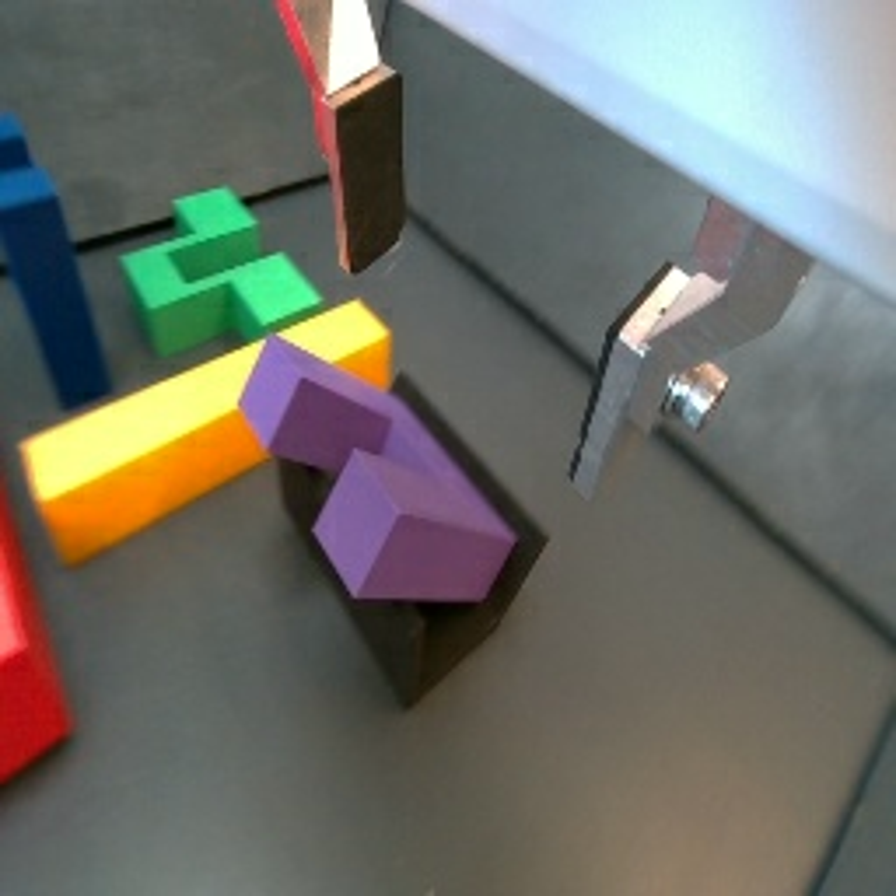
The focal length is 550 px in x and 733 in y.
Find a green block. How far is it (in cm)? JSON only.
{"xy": [211, 281], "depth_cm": 38.0}
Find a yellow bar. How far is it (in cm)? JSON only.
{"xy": [99, 477], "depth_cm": 26.5}
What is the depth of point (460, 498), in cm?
25.6
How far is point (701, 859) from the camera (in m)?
0.23
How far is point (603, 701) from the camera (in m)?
0.26
